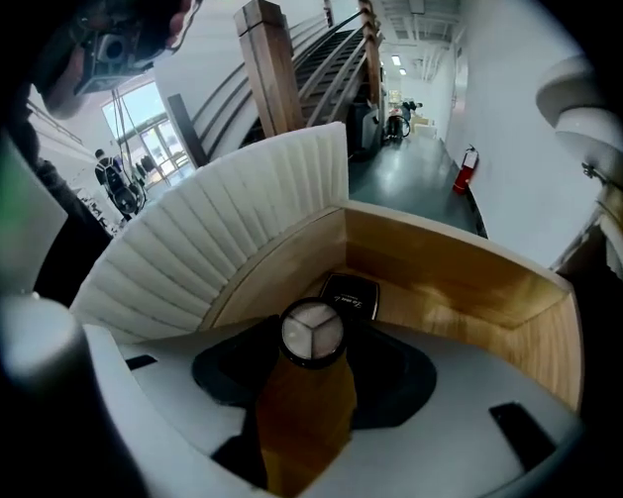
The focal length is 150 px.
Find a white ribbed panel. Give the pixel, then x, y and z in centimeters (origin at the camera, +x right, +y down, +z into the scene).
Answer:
[226,234], at (-5.5, -1.0, 8.9)

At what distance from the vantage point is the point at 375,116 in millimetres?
1419

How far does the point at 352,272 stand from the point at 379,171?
1.734 m

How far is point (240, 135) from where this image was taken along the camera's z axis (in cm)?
155.9

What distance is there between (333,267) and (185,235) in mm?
162

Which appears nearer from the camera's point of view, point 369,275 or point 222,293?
point 222,293

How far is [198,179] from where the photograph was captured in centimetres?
6.8

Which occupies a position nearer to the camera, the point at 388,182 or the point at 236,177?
the point at 236,177

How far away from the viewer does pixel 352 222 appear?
0.488ft

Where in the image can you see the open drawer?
(463, 284)

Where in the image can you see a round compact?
[312,331]

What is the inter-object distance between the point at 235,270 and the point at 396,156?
2475mm

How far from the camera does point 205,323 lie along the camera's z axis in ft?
0.288

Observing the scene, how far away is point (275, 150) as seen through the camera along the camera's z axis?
3.50 inches

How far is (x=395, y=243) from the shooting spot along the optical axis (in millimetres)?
135

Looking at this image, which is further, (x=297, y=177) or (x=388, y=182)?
(x=388, y=182)

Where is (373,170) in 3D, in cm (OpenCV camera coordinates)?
(71.8, -89.9, 152.2)

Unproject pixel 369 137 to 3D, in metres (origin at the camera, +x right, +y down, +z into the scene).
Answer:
(0.737, -1.410, 1.541)

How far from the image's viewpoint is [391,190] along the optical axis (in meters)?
1.238

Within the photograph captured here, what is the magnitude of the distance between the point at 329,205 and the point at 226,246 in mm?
98

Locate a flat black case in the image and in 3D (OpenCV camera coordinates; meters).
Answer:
[351,294], at (0.046, 0.053, 0.166)
